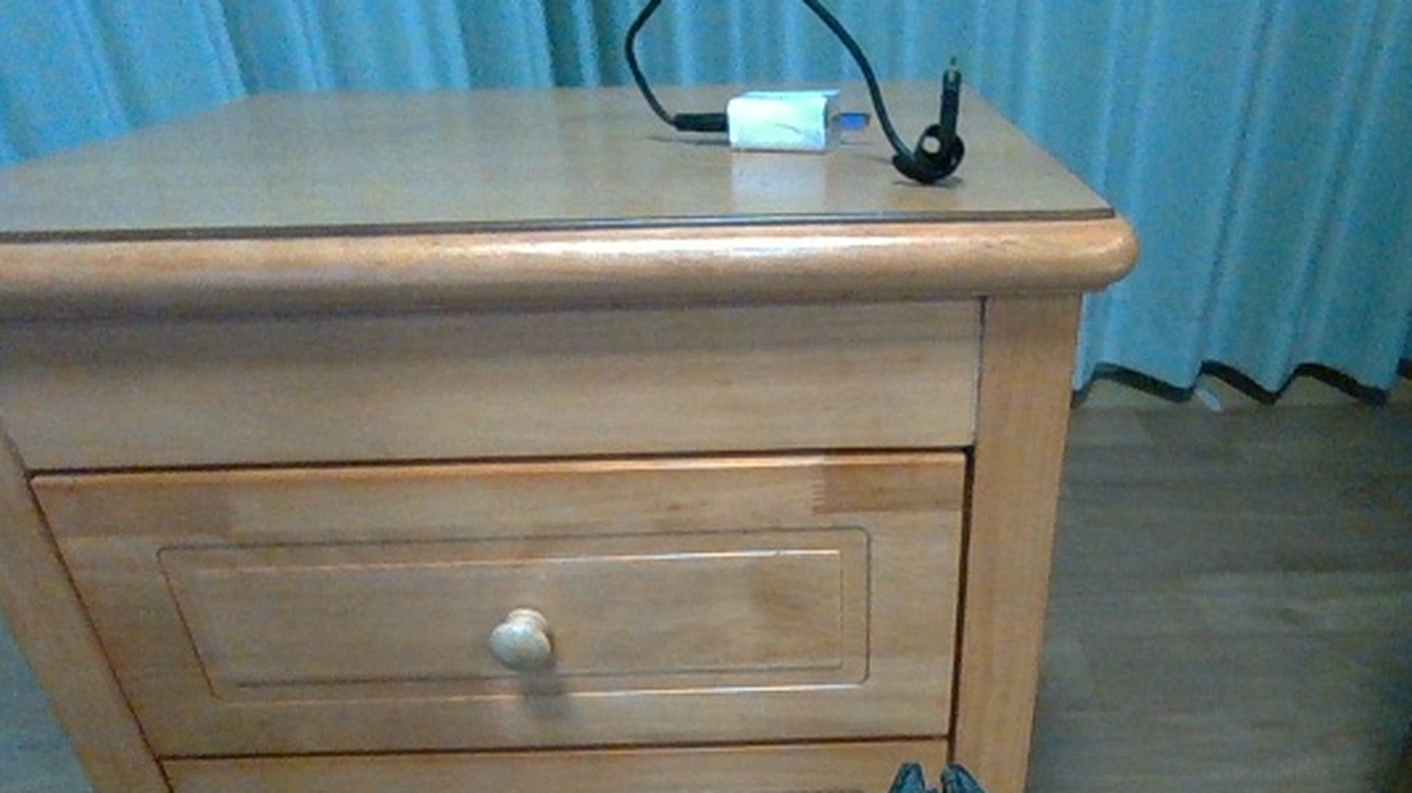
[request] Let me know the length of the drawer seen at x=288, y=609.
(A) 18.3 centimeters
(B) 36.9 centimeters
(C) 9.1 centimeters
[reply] (B)
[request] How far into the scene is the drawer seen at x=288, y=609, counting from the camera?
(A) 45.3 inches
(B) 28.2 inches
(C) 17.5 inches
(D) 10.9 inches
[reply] (C)
